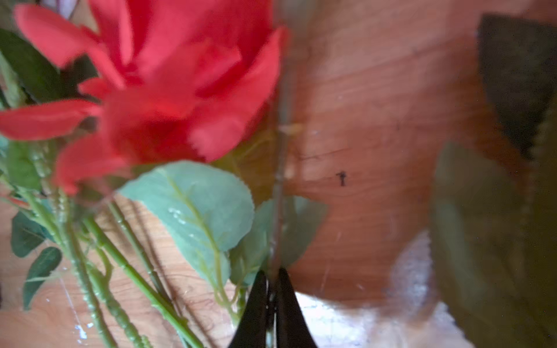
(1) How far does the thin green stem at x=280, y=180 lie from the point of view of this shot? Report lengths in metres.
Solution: Roughly 0.09 m from the viewpoint.
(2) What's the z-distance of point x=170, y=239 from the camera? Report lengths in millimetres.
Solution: About 121 mm.
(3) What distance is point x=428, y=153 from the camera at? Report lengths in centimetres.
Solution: Maybe 7 cm.
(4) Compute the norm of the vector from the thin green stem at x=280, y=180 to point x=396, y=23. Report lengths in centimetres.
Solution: They're about 7 cm apart.
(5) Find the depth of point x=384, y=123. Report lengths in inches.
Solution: 3 in or so.
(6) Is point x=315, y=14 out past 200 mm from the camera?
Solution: no
